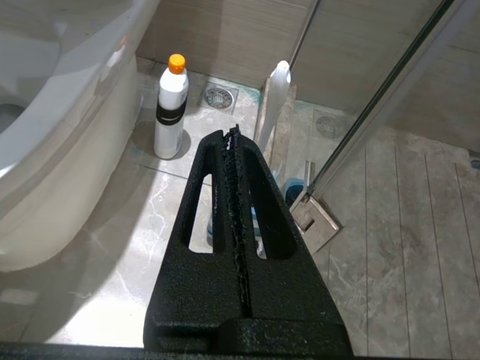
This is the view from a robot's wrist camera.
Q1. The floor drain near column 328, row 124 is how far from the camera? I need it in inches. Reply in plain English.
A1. Seen from the camera, the floor drain near column 328, row 124 lies at a depth of 39.6 inches.

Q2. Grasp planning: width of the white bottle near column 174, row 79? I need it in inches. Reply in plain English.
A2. Side to side, the width of the white bottle near column 174, row 79 is about 2.2 inches.

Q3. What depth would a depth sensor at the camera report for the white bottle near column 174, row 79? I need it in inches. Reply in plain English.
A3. Looking through the camera, the white bottle near column 174, row 79 is about 28.2 inches away.

